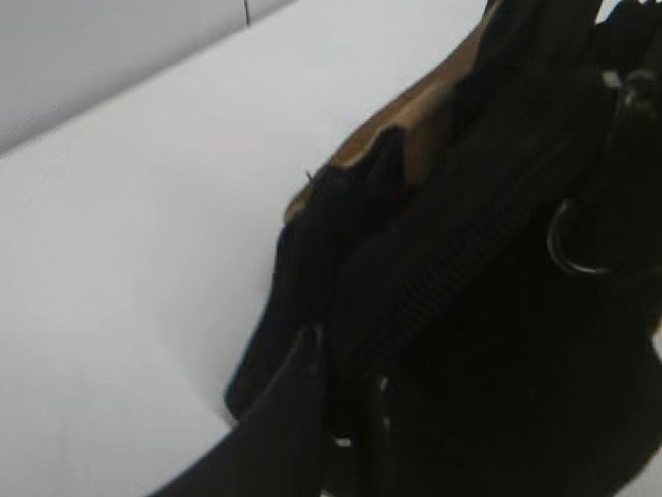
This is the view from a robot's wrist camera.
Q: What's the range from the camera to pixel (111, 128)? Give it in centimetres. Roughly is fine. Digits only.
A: 43
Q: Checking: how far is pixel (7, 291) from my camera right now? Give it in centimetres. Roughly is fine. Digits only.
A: 33
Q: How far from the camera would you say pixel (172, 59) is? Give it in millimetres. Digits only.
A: 491
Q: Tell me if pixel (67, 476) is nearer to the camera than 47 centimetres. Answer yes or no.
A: Yes
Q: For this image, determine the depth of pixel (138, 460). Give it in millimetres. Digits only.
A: 265
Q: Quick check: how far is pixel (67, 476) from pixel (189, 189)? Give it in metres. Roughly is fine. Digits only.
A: 0.20
